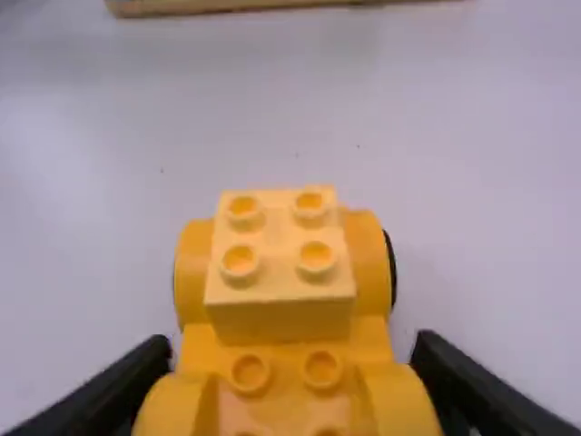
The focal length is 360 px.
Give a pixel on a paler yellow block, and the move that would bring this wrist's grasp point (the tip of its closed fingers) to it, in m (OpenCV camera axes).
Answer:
(279, 263), offset (-0.003, -0.026, -0.016)

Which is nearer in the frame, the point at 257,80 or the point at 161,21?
the point at 257,80

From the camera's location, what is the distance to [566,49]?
244 mm

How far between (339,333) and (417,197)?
87 mm

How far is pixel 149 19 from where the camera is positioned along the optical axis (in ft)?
1.101

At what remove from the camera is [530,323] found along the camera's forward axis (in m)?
0.107

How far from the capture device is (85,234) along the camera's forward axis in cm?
14.2

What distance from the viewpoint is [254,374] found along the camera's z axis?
7.6 cm

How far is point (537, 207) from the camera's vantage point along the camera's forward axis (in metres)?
0.141

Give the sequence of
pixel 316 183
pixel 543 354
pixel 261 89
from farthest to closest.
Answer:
pixel 261 89 → pixel 316 183 → pixel 543 354

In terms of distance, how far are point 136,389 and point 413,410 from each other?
0.057m

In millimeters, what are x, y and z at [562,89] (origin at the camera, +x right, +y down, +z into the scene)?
(158, -78, 206)

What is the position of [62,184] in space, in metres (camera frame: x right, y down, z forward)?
(-0.108, -0.018, 0.166)

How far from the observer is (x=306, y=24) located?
303 mm

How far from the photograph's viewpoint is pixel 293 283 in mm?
74

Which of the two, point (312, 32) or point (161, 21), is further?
point (161, 21)

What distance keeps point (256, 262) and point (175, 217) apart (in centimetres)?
8.2

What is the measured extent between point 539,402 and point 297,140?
0.140m
